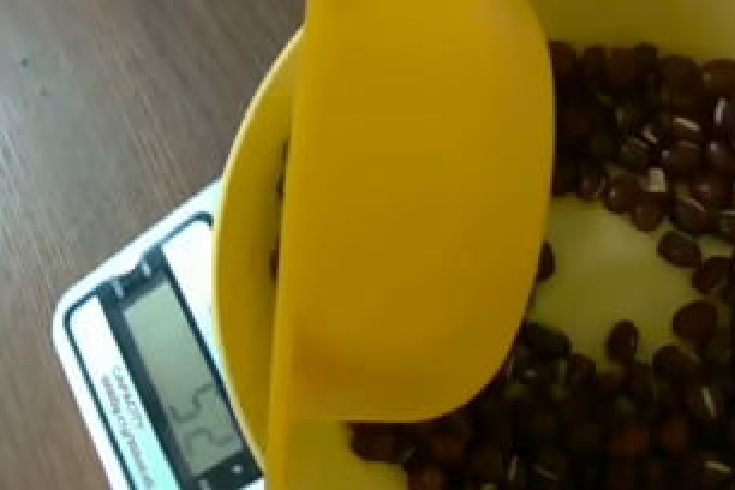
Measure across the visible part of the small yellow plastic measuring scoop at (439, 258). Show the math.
True size ≈ 3.2 cm
Endpoints: (280, 244), (534, 267)
Apparent size = √((534 - 280)² + (267 - 244)²) = 255 px
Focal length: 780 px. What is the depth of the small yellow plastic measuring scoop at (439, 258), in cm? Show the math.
Depth = focal length · true size / apparent size = 780 · 3.2 / 255 = 9.8 cm
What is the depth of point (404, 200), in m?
0.09
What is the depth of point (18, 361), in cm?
24.5
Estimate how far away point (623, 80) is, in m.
0.15
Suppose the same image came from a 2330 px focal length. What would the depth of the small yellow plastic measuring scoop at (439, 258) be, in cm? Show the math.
Depth = focal length · true size / apparent size = 2330 · 3.2 / 255 = 29.2 cm
